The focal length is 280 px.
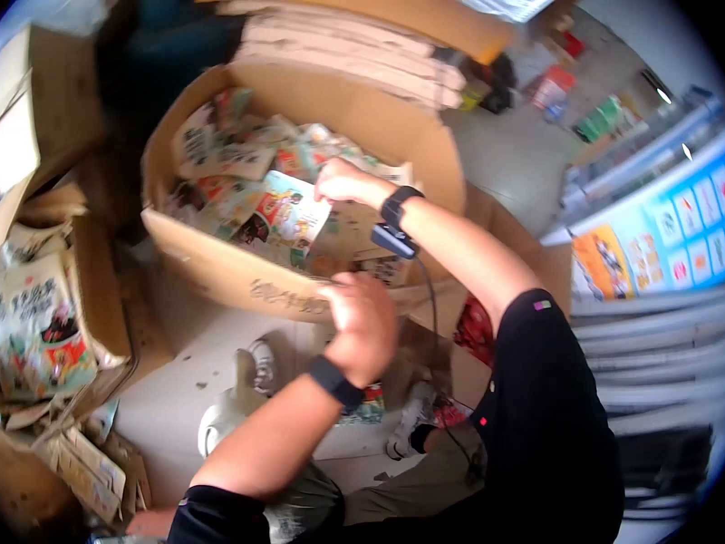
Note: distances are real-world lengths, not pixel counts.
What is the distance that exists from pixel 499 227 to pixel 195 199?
853mm

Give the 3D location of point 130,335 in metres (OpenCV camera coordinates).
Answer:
(-0.435, 0.122, 0.379)

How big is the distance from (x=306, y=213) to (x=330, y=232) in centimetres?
18.4

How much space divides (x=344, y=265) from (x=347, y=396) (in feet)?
1.484

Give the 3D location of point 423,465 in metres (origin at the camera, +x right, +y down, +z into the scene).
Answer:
(0.143, 0.432, 0.502)

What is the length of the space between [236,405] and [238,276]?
22.2 centimetres

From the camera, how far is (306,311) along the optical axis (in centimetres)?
51.0

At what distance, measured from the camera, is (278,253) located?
502mm

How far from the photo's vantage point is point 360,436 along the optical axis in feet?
2.540

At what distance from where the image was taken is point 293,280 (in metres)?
0.398

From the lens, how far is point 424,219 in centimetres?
31.6

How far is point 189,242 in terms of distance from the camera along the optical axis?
355 mm

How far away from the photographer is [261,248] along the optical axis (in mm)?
521

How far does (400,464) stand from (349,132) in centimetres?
105.8

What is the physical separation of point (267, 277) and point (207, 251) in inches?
4.00

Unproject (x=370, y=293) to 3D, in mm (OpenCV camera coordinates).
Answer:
(9, 24, 313)

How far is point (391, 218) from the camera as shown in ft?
1.146

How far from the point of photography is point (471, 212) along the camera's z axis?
0.843 metres
